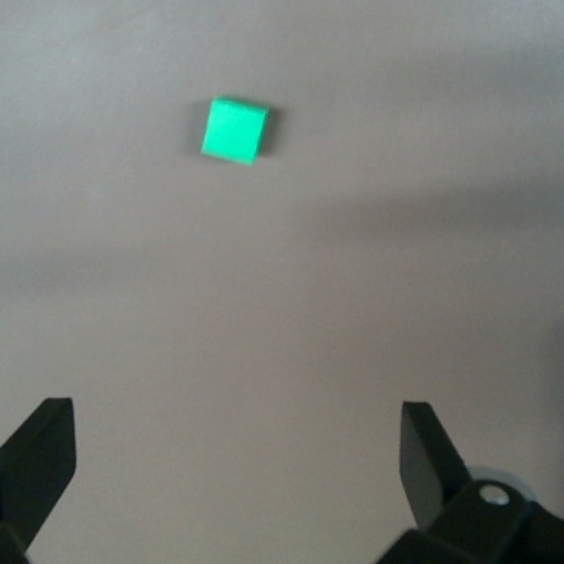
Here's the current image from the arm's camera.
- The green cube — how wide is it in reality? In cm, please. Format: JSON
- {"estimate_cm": 3.6}
